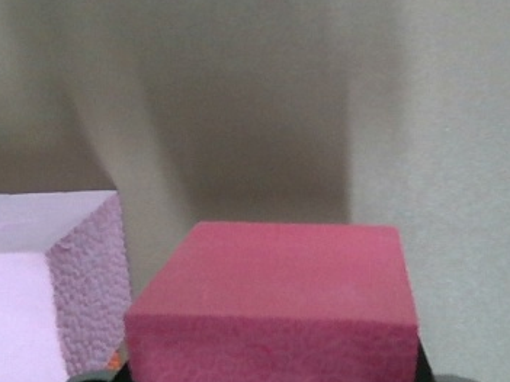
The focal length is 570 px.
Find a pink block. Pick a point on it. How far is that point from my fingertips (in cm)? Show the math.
Where the fingertips would meet: pixel (287, 361), depth ≈ 16.4 cm
Pink block: pixel (275, 331), depth ≈ 11.2 cm
Forward = object depth − fingertip depth = 11.2 − 16.4 = -5.2 cm
Right of the fingertips ≈ 0.1 cm
Down from the fingertips ≈ -2.6 cm
Straight-line distance = √(forward² + right² + down²) = √((-5.2)² + 0.1² + (-2.6)²) = 5.8 cm
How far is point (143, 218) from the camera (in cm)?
23.0
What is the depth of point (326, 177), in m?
0.222
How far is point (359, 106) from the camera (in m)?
0.215
